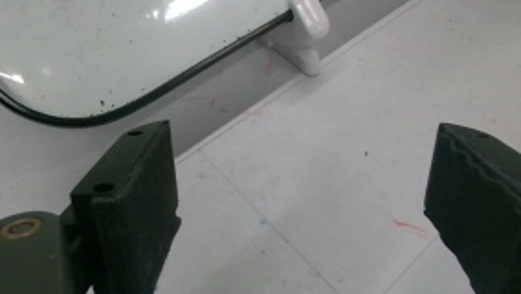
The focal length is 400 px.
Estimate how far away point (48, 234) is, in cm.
7.2
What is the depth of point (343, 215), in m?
0.158
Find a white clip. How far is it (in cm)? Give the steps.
Pixel: (294, 35)
Edges: (292, 61), (318, 2)
Apparent span = √((318 - 292)² + (61 - 2)²) = 64 px
Physical span ≈ 3.0 cm
Distance from the camera = focal length · physical span / apparent span = 400 · 3.0 / 64 = 18.8 cm
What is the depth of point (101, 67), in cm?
13.4
